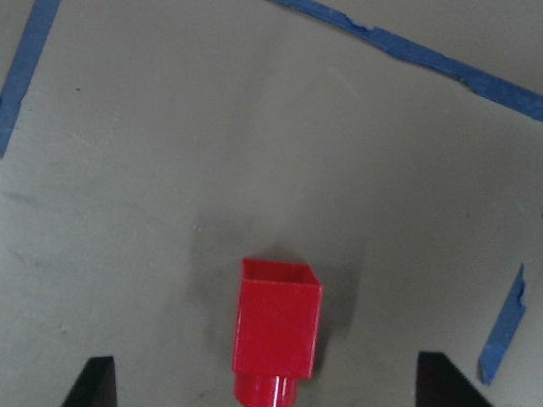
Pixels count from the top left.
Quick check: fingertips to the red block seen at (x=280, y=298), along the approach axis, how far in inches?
1.1 in.
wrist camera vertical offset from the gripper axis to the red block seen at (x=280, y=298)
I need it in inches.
0.6 in up.
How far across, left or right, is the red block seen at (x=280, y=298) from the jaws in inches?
0.3 in right.
